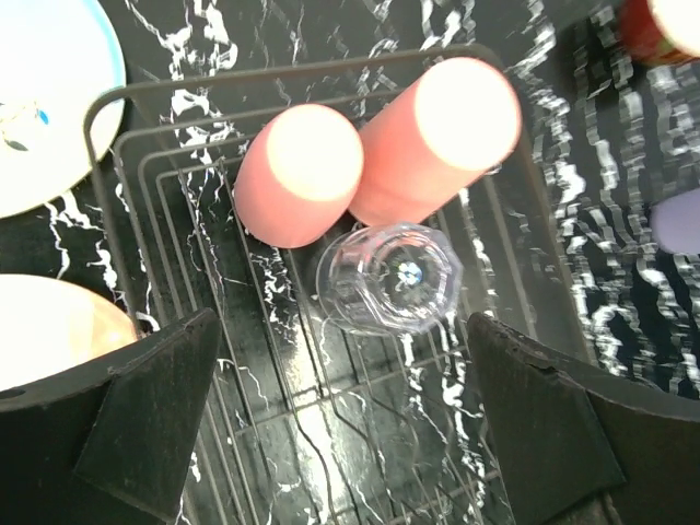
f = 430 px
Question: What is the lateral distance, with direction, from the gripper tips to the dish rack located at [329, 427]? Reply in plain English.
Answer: My estimate is 1.6 centimetres left.

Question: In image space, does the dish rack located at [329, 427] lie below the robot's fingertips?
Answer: Yes.

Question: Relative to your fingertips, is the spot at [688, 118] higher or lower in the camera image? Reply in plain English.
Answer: In the camera image, the spot at [688, 118] appears higher than the fingertips.

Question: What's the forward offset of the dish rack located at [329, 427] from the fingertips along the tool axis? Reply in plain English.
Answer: Estimated 4.1 centimetres.

